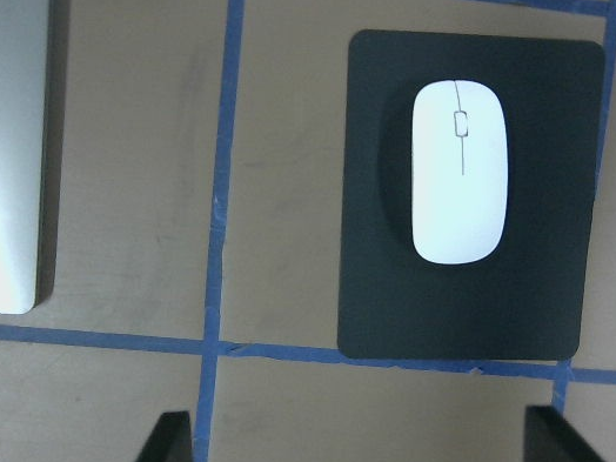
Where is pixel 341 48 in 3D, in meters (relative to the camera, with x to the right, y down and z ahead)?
(0.020, -0.111, 0.331)

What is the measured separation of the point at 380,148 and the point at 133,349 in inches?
7.92

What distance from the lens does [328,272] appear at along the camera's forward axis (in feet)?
1.148

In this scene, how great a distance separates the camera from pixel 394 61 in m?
0.334

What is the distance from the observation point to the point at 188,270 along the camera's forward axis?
0.344 metres

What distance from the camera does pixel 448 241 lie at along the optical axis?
13.07 inches

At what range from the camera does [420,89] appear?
338 millimetres

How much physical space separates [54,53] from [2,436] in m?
0.243

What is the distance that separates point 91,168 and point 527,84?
0.275 metres

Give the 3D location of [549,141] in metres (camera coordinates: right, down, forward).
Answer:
(0.154, -0.057, 0.346)

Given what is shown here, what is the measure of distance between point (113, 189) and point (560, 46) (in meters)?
0.291

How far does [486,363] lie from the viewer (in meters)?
0.364

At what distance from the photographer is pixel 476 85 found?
0.326m

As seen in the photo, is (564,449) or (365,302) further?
(365,302)

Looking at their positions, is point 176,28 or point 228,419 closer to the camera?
point 176,28

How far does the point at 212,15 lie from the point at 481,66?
6.59 inches

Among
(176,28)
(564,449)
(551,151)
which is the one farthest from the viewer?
(551,151)

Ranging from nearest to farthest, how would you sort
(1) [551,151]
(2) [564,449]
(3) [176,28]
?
(2) [564,449], (3) [176,28], (1) [551,151]

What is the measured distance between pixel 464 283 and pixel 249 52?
199 mm

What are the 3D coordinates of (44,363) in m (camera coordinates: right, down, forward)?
(-0.166, 0.084, 0.347)

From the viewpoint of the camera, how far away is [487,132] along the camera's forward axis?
323mm

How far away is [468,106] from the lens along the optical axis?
0.322 meters

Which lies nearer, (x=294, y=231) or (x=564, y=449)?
(x=564, y=449)
